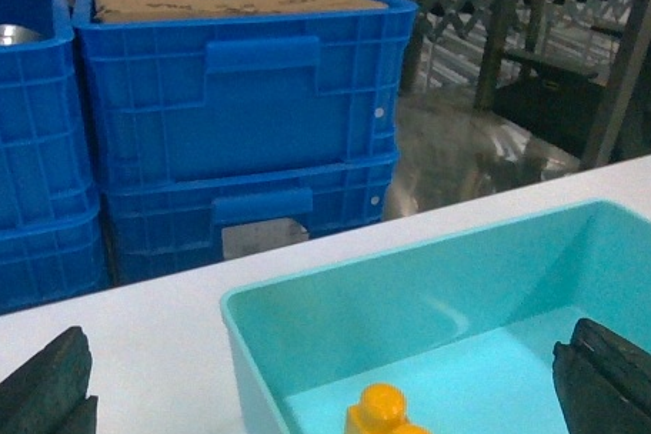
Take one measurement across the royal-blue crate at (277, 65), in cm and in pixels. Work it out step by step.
Real size ≈ 30.5 cm
Edge pixels: (90, 93), (402, 48)
Size in the image = √((402 - 90)² + (93 - 48)²) = 315 px
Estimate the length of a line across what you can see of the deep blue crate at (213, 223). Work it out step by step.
Real size ≈ 30.0 cm
Edge pixels: (114, 238), (383, 199)
Size in the image = √((383 - 114)² + (238 - 199)²) = 272 px
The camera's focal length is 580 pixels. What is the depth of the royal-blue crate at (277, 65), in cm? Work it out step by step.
Distance from the camera = focal length × real size / size in the image = 580 × 30.5 / 315 = 56.2 cm
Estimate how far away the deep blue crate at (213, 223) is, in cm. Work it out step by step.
Distance from the camera = focal length × real size / size in the image = 580 × 30.0 / 272 = 64.0 cm
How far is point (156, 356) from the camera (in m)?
0.440
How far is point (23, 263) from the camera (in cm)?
51.7
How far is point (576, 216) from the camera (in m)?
0.442
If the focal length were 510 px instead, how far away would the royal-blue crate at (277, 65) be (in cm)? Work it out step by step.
Distance from the camera = focal length × real size / size in the image = 510 × 30.5 / 315 = 49.4 cm
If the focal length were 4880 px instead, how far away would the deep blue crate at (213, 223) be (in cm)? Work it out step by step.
Distance from the camera = focal length × real size / size in the image = 4880 × 30.0 / 272 = 538.2 cm
